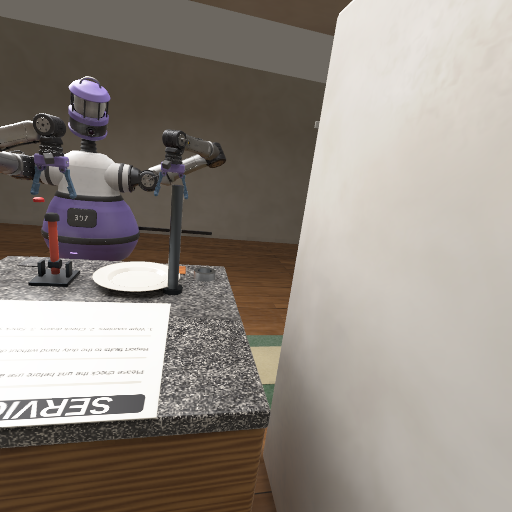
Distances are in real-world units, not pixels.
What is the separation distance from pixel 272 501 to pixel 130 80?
5.07 m

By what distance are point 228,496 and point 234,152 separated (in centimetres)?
488.8

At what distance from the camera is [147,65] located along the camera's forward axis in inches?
171.64

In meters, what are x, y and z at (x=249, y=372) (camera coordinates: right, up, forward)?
(-0.013, -0.235, 0.616)

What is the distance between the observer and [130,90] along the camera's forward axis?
4409 mm

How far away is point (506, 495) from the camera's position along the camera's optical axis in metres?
0.39

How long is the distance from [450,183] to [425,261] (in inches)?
5.32

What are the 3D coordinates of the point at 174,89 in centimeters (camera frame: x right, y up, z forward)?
(-120.8, 246.8, 451.9)

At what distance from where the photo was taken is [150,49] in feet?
14.14

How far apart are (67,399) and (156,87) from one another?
493.9 centimetres

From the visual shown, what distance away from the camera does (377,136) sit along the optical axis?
0.70 m

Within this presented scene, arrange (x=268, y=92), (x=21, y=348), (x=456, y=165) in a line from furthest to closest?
(x=268, y=92) → (x=21, y=348) → (x=456, y=165)

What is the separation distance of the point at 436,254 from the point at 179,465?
57.2 centimetres

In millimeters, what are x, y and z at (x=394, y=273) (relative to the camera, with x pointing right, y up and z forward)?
(279, -35, 613)

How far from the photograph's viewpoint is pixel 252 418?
52.0cm

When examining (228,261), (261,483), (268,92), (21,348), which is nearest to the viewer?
(21,348)

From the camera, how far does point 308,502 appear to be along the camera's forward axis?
3.049 ft

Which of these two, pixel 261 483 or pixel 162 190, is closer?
pixel 261 483

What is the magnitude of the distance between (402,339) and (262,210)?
15.980 feet

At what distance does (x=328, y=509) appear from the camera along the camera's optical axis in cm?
81.1

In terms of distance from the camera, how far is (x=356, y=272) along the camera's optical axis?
74.7cm

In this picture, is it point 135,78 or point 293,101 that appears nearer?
point 135,78

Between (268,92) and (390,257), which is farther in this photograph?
(268,92)
